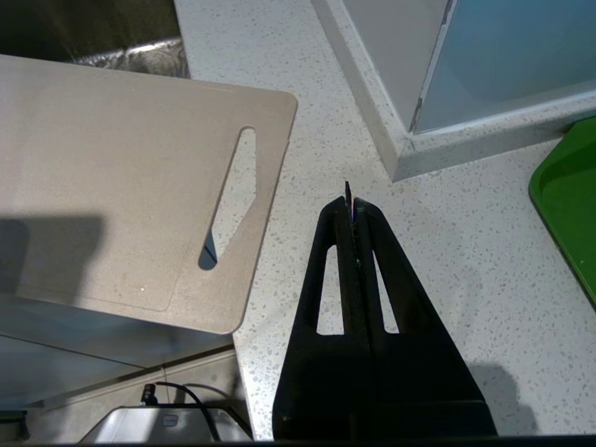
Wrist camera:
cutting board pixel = (82, 179)
